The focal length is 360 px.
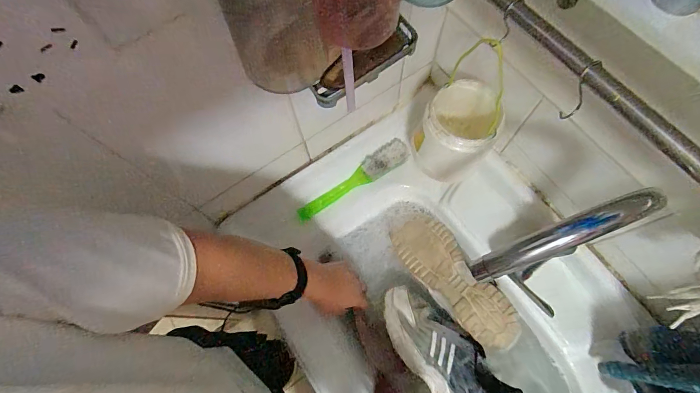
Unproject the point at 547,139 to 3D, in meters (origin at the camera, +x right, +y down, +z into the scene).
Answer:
(0.293, -0.085, 0.540)

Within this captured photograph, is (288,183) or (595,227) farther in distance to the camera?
(288,183)

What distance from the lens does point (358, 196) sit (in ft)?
2.25

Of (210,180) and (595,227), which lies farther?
(210,180)

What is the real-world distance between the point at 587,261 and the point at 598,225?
13.87 inches

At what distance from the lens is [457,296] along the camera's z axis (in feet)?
2.06

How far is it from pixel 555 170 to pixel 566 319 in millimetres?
249

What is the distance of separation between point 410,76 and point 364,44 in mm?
322

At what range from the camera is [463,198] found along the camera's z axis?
673 mm

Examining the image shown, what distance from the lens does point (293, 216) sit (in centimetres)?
66.2

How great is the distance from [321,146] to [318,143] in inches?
0.51

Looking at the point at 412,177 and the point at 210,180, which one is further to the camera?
the point at 412,177

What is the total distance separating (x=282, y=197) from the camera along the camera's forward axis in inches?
25.82

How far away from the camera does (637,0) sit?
25.0cm

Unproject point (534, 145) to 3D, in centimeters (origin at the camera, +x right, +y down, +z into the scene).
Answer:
(28.6, -8.0, 56.4)

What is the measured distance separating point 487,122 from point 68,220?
21.67 inches

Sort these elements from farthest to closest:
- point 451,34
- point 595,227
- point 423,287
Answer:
1. point 423,287
2. point 451,34
3. point 595,227

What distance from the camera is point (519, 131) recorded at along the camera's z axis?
566 millimetres

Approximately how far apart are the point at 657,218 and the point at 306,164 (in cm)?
51.3

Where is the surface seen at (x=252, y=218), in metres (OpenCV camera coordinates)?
(-0.171, 0.038, 0.635)

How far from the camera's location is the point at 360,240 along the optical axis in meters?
0.69

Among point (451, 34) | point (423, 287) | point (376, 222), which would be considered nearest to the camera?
point (451, 34)

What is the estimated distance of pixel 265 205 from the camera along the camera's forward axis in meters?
0.65
